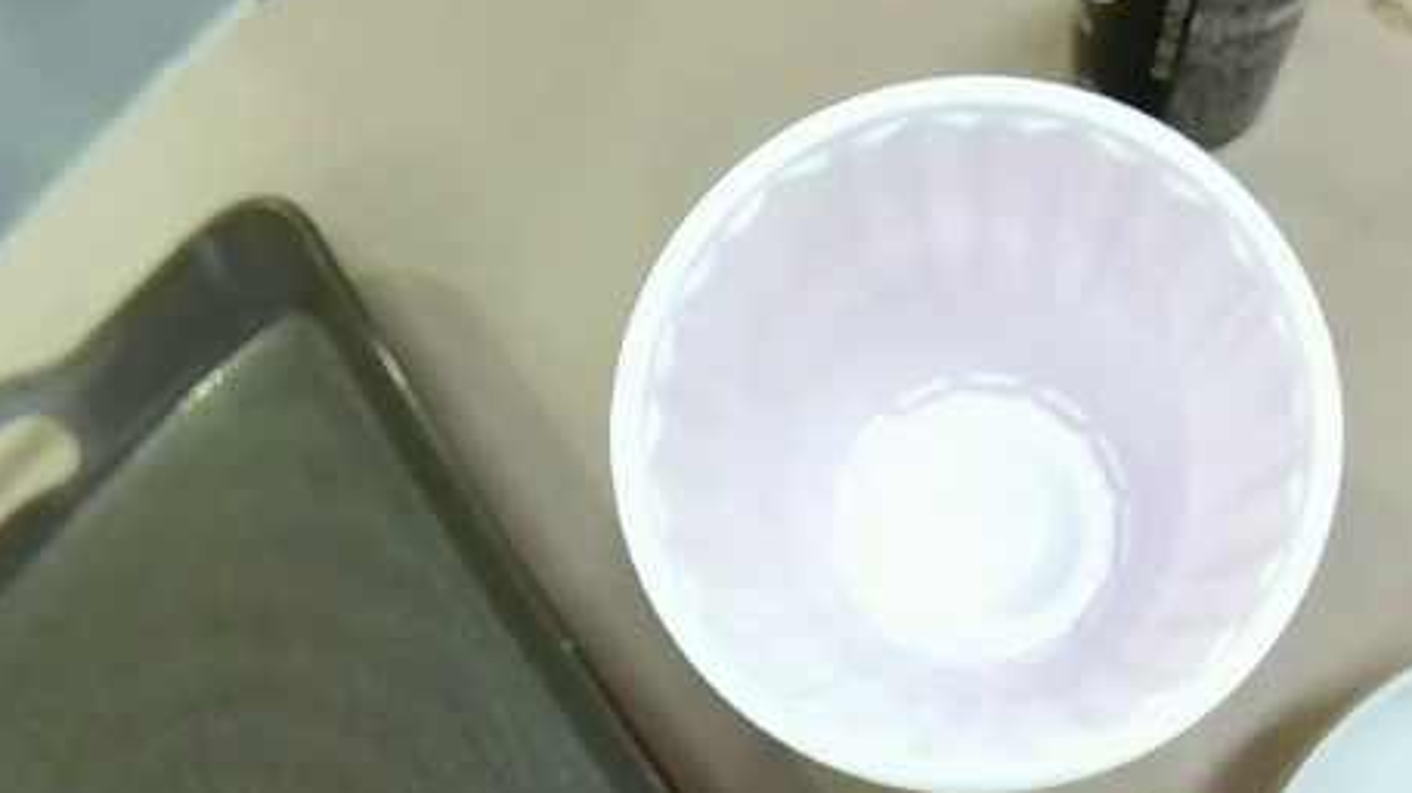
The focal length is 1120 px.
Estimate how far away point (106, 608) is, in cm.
27.2
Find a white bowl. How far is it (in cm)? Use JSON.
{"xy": [980, 398], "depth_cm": 23.7}
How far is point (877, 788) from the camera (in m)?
0.232
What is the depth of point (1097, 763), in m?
0.131
